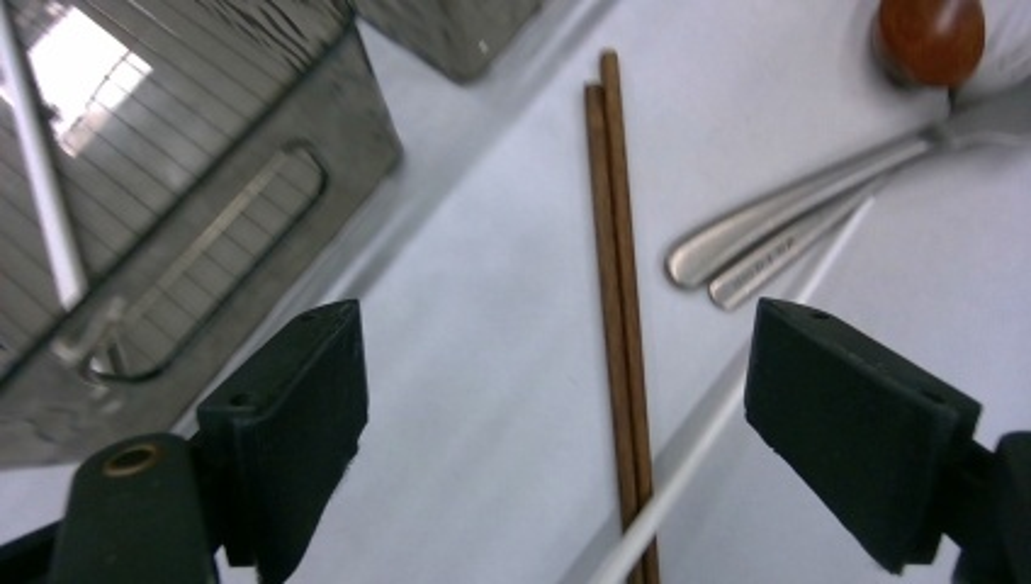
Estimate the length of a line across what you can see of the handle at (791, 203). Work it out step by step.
True size ≈ 10.6 cm
Edge pixels: (672, 273), (911, 133)
Size in the image = √((911 − 672)² + (273 − 133)²) = 277 px
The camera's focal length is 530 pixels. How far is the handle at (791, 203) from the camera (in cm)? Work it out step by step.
Distance = focal length × true size / size in the image = 530 × 10.6 / 277 = 20.3 cm
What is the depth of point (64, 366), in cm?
12.4
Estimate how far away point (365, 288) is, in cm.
19.9
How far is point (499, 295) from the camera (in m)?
0.199
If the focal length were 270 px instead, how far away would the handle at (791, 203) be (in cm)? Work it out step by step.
Distance = focal length × true size / size in the image = 270 × 10.6 / 277 = 10.3 cm
